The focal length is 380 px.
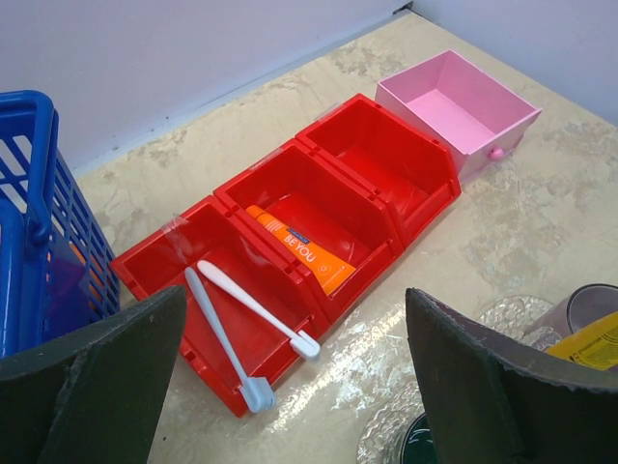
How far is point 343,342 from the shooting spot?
0.396 meters

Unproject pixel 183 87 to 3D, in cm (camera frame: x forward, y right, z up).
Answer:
(56.7, -19.9, 22.3)

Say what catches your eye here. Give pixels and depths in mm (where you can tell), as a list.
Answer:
- red bin (386, 144): 499 mm
- orange tube (304, 254)

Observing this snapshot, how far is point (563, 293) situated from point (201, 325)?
413 mm

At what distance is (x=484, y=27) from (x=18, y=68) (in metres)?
0.746

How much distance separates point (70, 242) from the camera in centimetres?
30.0

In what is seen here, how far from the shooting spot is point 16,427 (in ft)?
0.206

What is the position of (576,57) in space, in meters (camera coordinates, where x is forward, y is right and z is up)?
(0.622, 0.437, 0.296)

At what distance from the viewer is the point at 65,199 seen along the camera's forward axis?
0.997 ft

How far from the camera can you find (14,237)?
0.197 metres

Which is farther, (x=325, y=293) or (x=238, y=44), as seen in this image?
(x=238, y=44)

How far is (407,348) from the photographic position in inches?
15.58

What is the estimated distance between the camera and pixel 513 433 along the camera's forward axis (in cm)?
6.9

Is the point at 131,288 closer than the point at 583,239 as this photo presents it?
Yes

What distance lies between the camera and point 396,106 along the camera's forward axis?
0.504 m

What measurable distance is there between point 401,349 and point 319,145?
0.264 meters

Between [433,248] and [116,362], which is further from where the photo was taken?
[433,248]

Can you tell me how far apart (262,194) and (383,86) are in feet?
0.746
